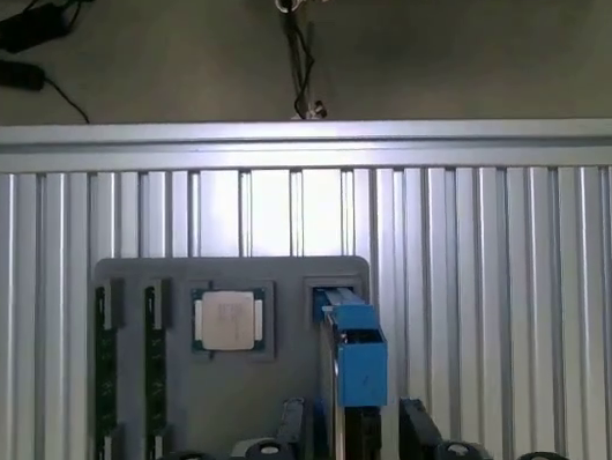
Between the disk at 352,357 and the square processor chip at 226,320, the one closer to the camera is the disk.
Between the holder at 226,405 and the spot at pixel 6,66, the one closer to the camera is the holder at 226,405.
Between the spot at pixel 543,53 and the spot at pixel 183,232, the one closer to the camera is the spot at pixel 183,232.
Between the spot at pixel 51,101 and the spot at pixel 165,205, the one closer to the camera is the spot at pixel 165,205.
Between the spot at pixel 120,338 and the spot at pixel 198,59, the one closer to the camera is the spot at pixel 120,338.
